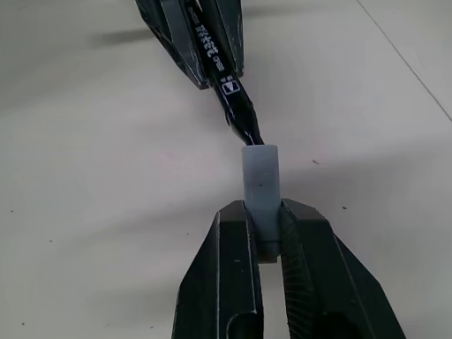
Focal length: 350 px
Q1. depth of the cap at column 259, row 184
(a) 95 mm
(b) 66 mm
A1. a

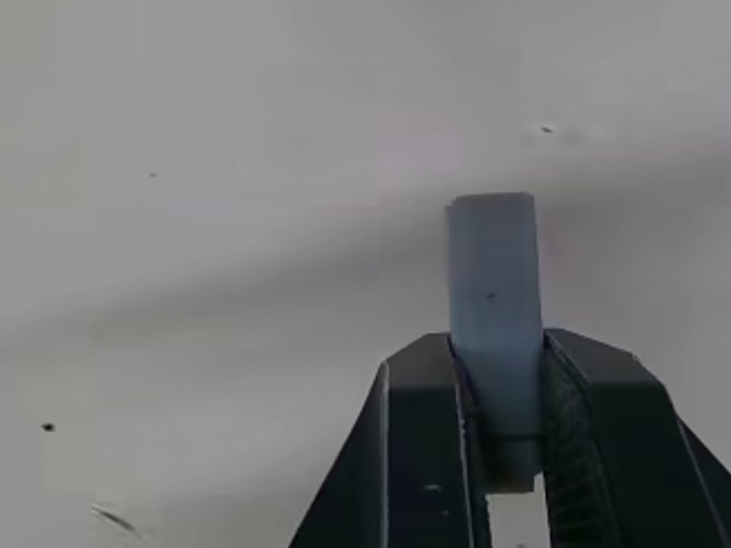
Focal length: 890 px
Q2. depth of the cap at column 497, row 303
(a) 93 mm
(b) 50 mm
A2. a

